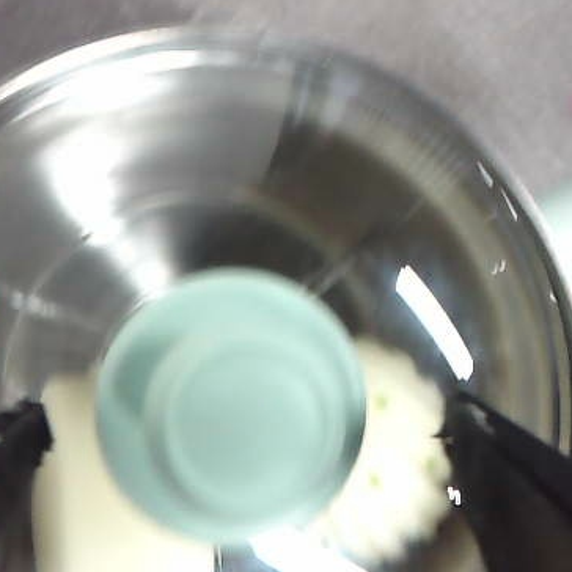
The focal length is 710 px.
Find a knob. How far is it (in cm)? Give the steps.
Position in the image: (233, 406)
Edge pixels: (187, 277), (272, 531)
Size in the image = sqrt((272 - 187)**2 + (531 - 277)**2) = 268 px
True size ~ 4.2 cm
Depth = focal length * true size / size in the image = 710 * 4.2 / 268 = 11.1 cm
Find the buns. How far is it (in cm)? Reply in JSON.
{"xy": [398, 453], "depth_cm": 17.3}
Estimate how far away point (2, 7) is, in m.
0.296
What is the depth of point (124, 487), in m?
0.124
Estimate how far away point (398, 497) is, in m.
0.171
